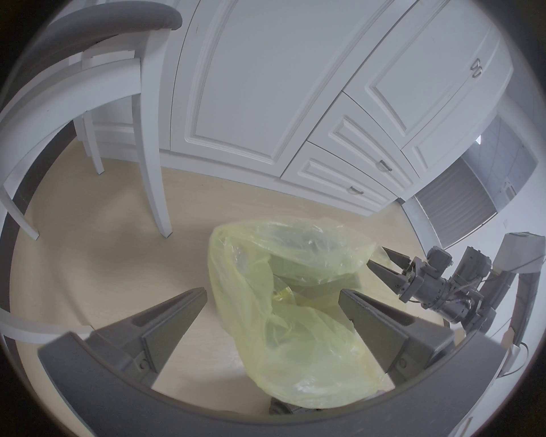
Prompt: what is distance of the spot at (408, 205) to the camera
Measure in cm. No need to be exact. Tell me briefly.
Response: The distance between the lens and the spot at (408, 205) is 200cm.

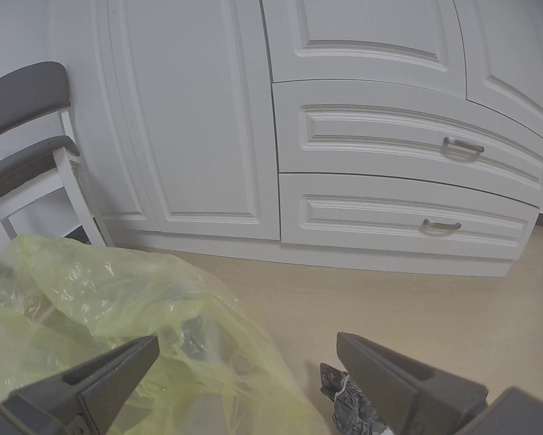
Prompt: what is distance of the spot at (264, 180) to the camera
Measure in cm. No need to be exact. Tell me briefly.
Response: The distance between the lens and the spot at (264, 180) is 44cm.

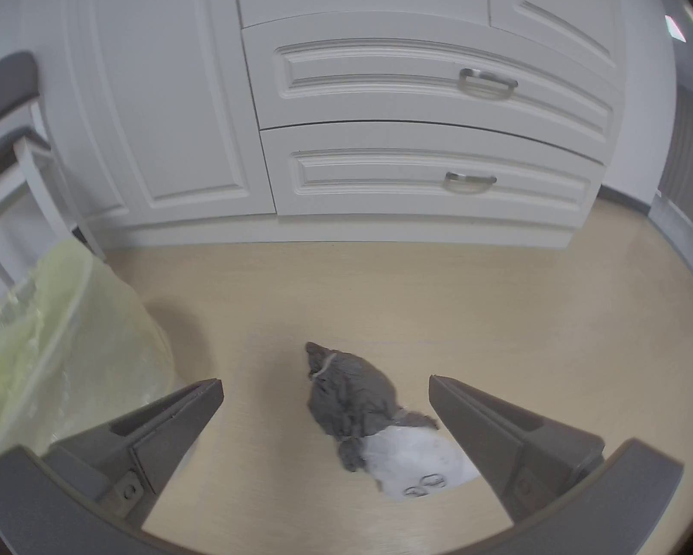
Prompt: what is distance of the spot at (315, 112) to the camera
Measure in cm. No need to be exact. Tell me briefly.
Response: The distance between the lens and the spot at (315, 112) is 31cm.

